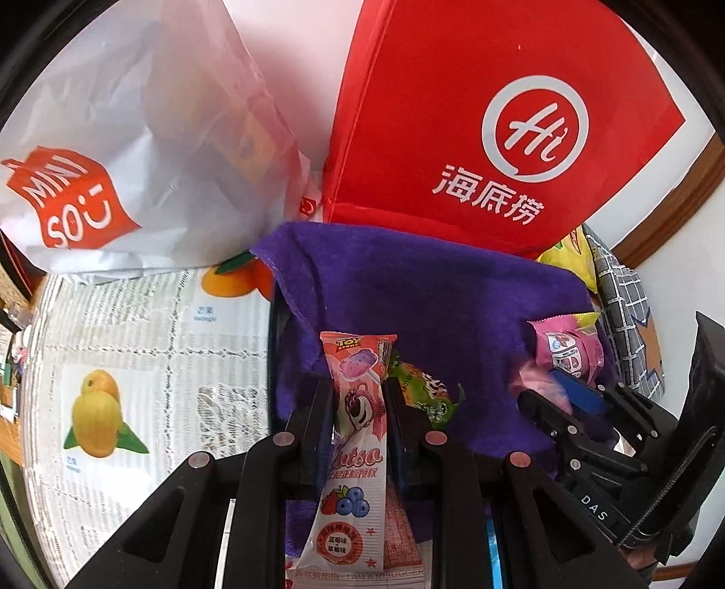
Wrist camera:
Find out if the point at (x=399, y=190) is farther than 0.4 metres from the camera
A) Yes B) No
-> B) No
Taking depth into account, what's the distance between the point at (x=437, y=152) and the point at (x=269, y=534)?
A) 0.189 metres B) 0.399 metres
-> A) 0.189 metres
How far back from the lens is the point at (x=394, y=392)?
A) 0.059 metres B) 0.301 metres C) 0.175 metres D) 0.102 metres
-> D) 0.102 metres
How far off is the point at (x=269, y=534) from whoever took this picture?
A) 0.042 metres B) 0.087 metres
-> A) 0.042 metres
Camera-wise, the point at (x=401, y=260) or the point at (x=437, y=152), which is closer?
A) the point at (x=401, y=260) B) the point at (x=437, y=152)
-> B) the point at (x=437, y=152)
Give the depth of the point at (x=521, y=251) relative to the camera.
A) 0.230 metres B) 0.378 metres
-> A) 0.230 metres
How far is the point at (x=579, y=309) from me, looking through this camera?
A) 0.395 metres B) 0.243 metres
-> B) 0.243 metres
distance the point at (x=394, y=392) and the point at (x=521, y=251)
A) 0.053 metres B) 0.106 metres C) 0.213 metres D) 0.425 metres
-> C) 0.213 metres
